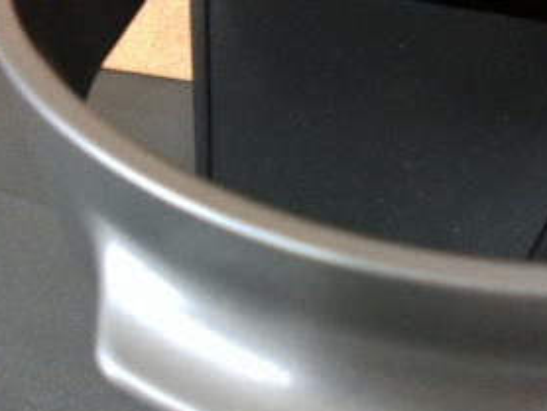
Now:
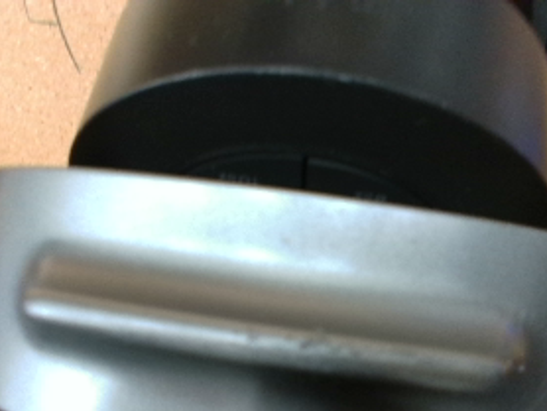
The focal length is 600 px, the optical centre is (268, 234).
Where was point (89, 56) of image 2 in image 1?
out of view
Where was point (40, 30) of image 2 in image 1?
out of view
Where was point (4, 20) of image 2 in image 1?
out of view
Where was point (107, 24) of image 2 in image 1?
out of view
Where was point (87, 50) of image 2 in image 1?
out of view
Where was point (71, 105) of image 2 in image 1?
out of view
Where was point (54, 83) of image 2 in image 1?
out of view
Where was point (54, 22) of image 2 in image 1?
out of view
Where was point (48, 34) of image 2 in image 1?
out of view
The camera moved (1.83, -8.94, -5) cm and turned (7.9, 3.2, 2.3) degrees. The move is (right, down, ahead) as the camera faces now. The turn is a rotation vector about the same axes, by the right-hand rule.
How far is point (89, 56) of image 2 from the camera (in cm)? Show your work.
Same point in image 1: out of view, so can't triangulate
Estimated depth: about 48.5 cm
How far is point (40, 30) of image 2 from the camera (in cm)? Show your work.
Same point in image 1: out of view, so can't triangulate
Estimated depth: about 47.9 cm
